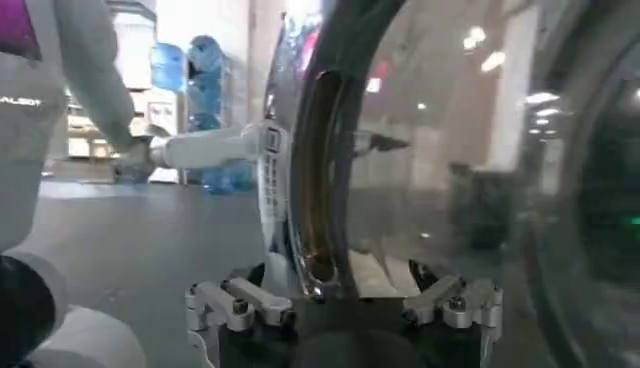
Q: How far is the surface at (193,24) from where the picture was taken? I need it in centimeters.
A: Approximately 246.9 cm.
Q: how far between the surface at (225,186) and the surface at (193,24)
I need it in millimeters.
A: Approximately 1239 mm.
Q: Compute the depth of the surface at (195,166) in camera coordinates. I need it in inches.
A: Maybe 27.0 in.
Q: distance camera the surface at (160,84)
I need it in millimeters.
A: Somewhere near 2295 mm.
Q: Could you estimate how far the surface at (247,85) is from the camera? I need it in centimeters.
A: The camera is 254.9 cm from the surface at (247,85).
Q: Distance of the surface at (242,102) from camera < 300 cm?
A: yes
